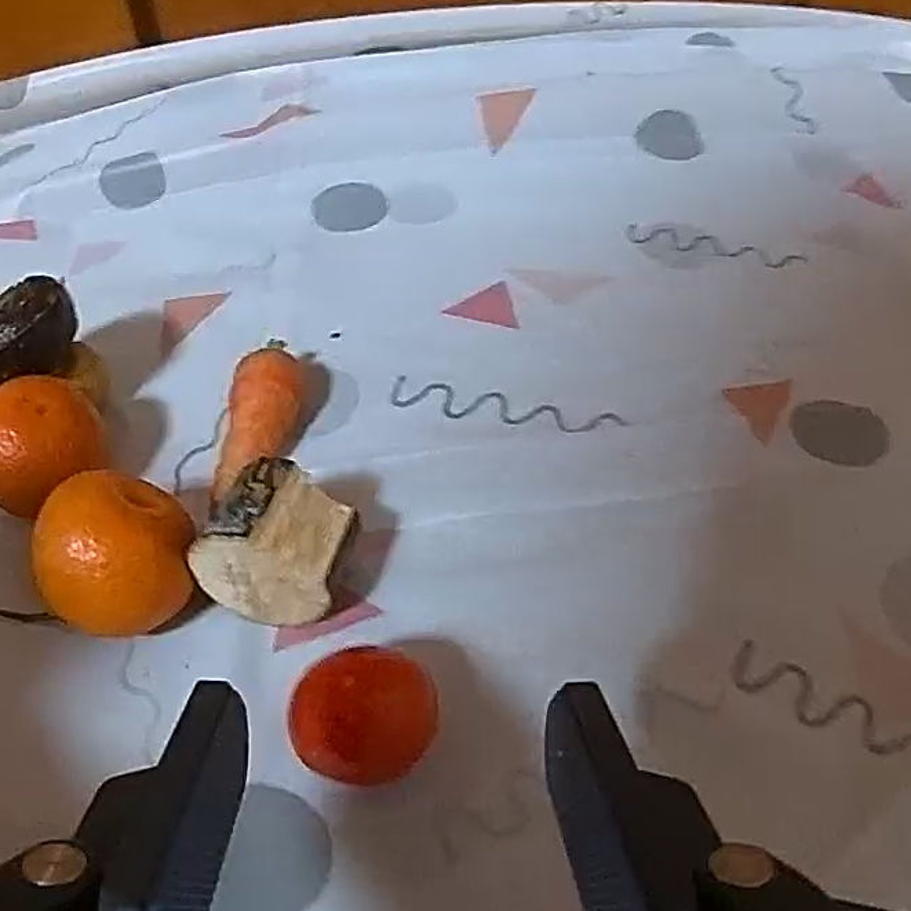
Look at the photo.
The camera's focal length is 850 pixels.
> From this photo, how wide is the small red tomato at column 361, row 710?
29 millimeters
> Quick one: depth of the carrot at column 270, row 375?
239 millimeters
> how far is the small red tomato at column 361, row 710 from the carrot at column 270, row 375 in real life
113 millimeters
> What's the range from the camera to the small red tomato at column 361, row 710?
157 millimeters
